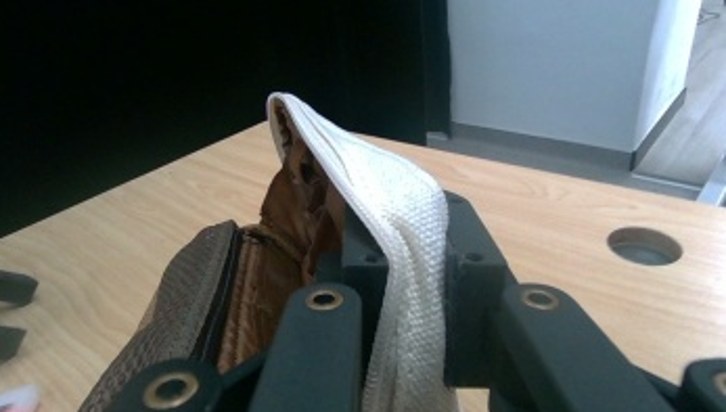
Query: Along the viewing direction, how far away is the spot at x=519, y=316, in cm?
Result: 6.8
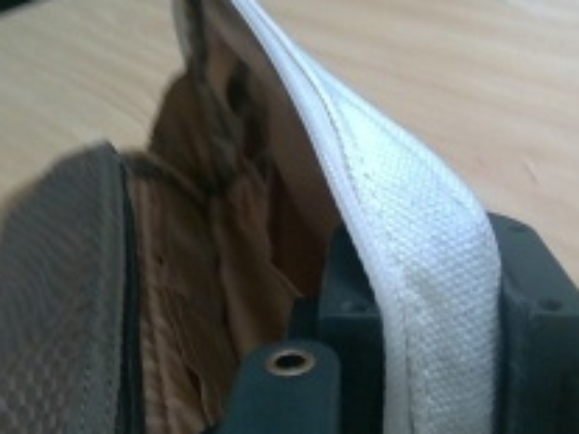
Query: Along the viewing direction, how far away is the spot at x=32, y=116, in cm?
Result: 40.1
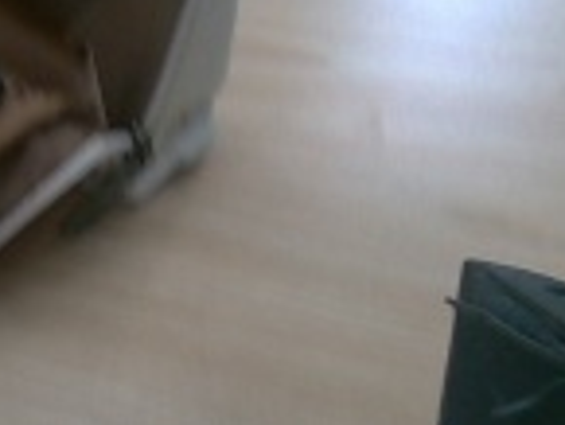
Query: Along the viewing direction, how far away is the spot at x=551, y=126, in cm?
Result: 24.7
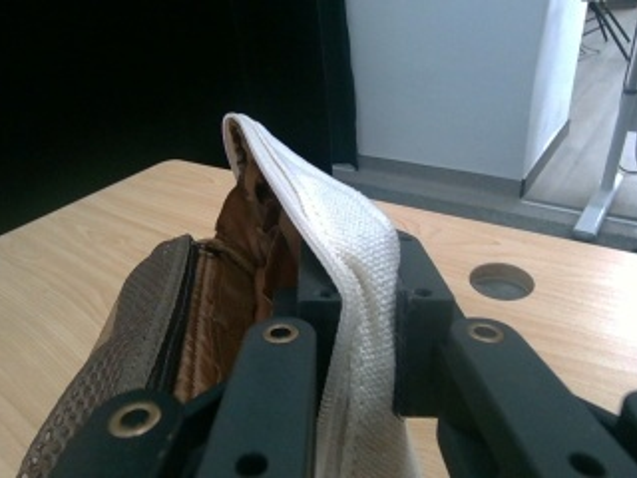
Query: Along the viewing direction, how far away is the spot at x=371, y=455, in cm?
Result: 8.3
